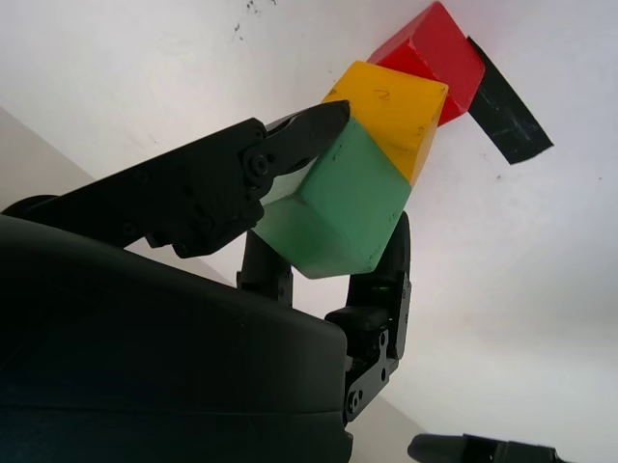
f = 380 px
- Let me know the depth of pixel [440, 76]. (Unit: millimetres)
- 180 millimetres.
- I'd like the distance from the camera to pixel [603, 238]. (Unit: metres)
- 0.265 metres.
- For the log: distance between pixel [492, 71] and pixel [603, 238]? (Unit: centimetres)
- 14.9 centimetres.
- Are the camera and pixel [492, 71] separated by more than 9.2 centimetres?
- Yes.
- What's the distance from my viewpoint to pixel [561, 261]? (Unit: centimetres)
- 30.0 centimetres.
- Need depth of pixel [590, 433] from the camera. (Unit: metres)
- 0.516 metres.
